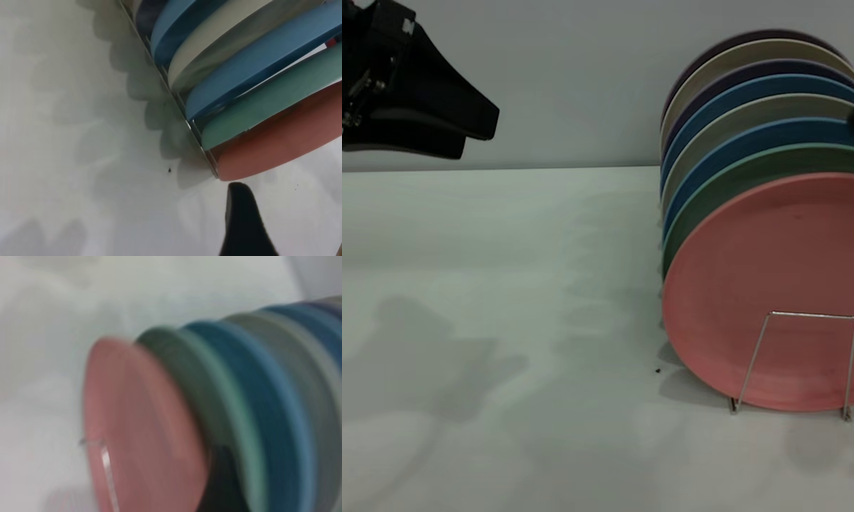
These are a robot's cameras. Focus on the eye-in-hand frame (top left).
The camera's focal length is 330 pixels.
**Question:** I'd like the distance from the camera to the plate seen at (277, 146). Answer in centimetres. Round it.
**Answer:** It's 26 centimetres away.

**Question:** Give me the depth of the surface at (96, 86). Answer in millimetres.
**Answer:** That's 311 millimetres.

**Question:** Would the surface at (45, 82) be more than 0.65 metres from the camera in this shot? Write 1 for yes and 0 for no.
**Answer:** 0

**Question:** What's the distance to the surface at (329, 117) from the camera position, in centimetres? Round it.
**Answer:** Estimated at 23 centimetres.

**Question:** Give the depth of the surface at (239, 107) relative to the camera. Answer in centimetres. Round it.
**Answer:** Estimated at 27 centimetres.

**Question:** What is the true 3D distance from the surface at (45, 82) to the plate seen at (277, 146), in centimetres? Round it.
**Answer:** Close to 20 centimetres.

